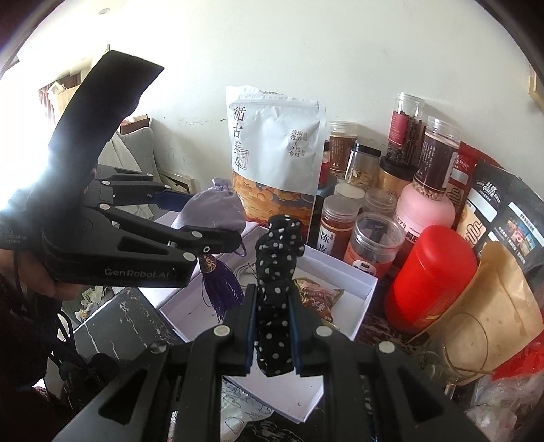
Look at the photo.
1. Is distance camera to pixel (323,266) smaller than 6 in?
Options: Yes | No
No
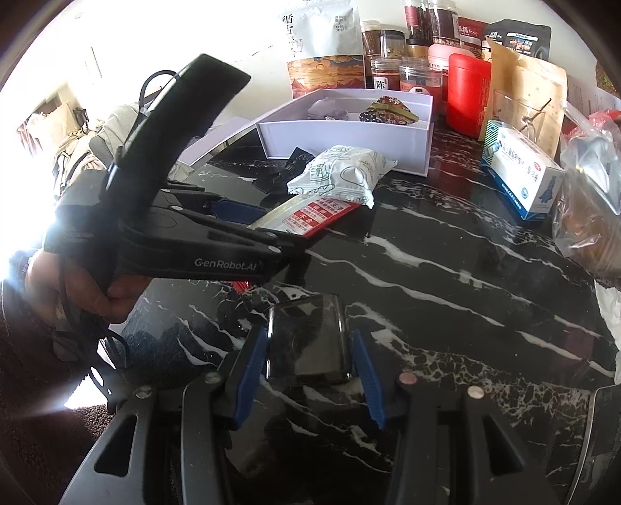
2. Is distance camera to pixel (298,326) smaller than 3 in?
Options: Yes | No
No
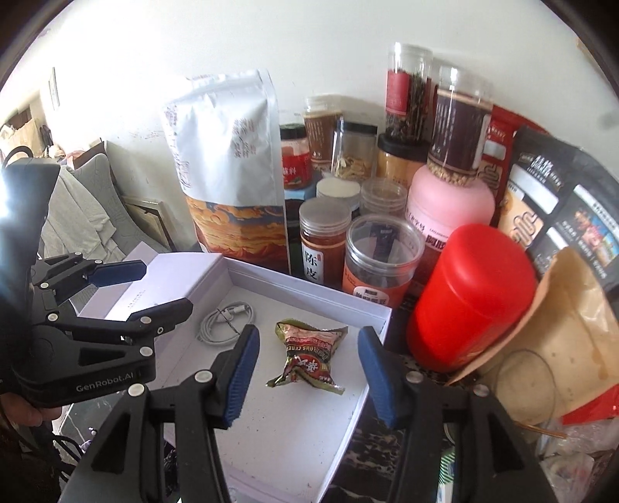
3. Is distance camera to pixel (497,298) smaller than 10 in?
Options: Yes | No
Yes
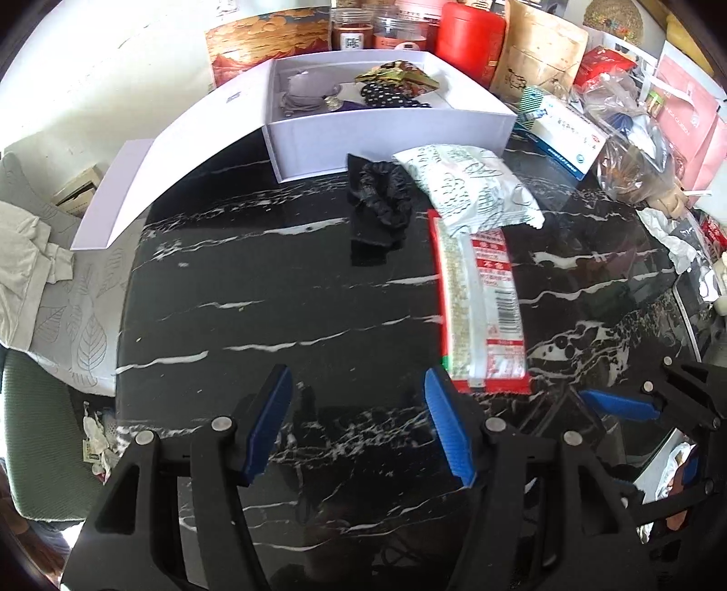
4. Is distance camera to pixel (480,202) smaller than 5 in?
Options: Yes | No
No
